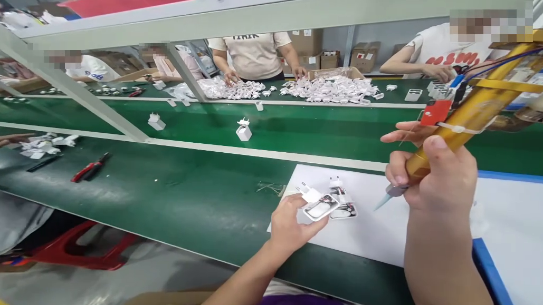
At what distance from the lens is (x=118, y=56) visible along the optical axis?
3.998 m

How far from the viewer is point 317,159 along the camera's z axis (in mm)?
505

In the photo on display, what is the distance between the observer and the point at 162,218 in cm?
47.4

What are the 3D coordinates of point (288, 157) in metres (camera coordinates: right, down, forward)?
(0.058, 0.022, 0.554)

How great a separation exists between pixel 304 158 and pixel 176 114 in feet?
2.908

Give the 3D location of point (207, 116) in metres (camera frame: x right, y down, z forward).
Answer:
(-0.368, -0.277, 1.061)

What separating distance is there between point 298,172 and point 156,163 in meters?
0.520

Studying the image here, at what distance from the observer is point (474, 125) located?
0.394 ft

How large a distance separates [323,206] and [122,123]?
801 mm

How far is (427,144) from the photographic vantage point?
0.126 m

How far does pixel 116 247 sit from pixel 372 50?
3651 mm

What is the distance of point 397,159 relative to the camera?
17.6cm

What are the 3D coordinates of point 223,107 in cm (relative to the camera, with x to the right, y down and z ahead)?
(-26.9, -34.6, 102.9)

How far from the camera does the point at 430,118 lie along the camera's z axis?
13.7 centimetres

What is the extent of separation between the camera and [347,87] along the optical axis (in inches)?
31.84

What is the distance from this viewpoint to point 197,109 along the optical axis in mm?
1077

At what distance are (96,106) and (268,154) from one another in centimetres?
58.2

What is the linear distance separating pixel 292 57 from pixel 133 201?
3.714 feet
